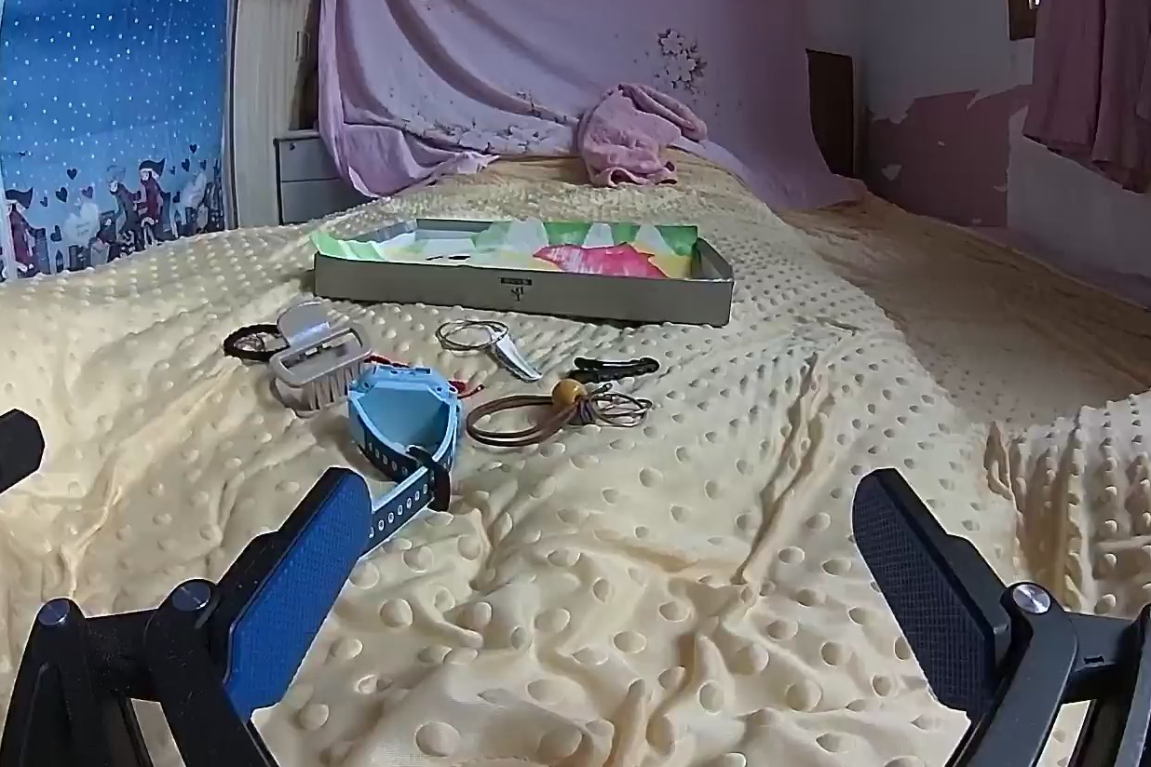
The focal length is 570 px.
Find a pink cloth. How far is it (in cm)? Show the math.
Location: (626, 133)
Opposite edges: (577, 134), (706, 134)
Size in pixels = 706 - 577 = 129 px
Actual size ≈ 35.3 cm
Distance = focal length * actual size / size in pixels = 570 * 35.3 / 129 = 156.0 cm
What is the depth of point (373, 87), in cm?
151.1
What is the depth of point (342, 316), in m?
0.382
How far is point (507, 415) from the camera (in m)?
0.286
